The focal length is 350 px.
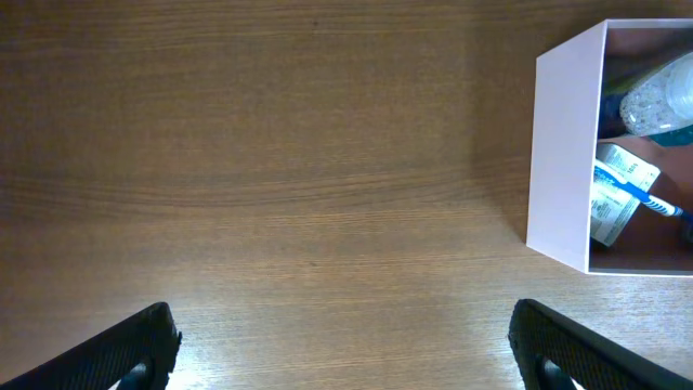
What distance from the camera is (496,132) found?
35.3cm

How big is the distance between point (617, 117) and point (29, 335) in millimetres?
604

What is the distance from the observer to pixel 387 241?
36.4 cm

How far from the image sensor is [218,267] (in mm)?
370

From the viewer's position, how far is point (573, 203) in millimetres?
283

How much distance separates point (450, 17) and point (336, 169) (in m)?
0.187

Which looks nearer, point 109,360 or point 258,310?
point 109,360

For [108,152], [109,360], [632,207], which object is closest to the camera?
[109,360]

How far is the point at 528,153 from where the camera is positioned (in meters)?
0.354

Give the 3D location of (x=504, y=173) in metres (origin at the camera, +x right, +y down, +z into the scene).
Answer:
(0.158, -0.022, 0.356)

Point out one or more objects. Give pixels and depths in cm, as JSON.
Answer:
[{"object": "box wall", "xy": [558, 152], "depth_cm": 30.6}]

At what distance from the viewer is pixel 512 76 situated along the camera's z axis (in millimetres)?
348

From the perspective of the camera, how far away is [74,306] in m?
0.376

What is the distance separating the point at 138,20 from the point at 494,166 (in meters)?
0.389

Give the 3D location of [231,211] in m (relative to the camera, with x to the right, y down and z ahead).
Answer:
(-0.122, 0.016, 0.365)

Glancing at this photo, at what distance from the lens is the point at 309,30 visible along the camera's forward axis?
1.141 ft

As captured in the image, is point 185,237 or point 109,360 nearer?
point 109,360

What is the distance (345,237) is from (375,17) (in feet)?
0.728
